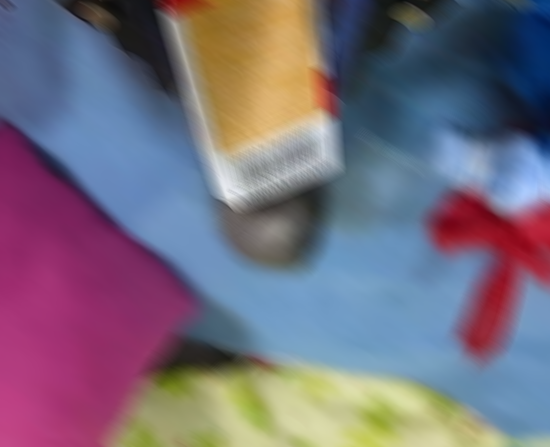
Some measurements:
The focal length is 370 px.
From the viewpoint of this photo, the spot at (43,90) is 0.288 meters away.
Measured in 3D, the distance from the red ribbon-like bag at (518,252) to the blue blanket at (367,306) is 0.194 meters.
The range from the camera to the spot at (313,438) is 0.688 meters.
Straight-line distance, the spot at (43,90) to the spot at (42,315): 0.217 meters.
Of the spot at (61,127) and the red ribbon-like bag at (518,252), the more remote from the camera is the spot at (61,127).
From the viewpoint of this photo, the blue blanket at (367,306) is 0.376 meters away.
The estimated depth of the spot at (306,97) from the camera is 0.112 meters.
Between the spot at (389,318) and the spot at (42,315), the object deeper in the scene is the spot at (389,318).
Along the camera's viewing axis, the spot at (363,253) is 0.311 meters out.
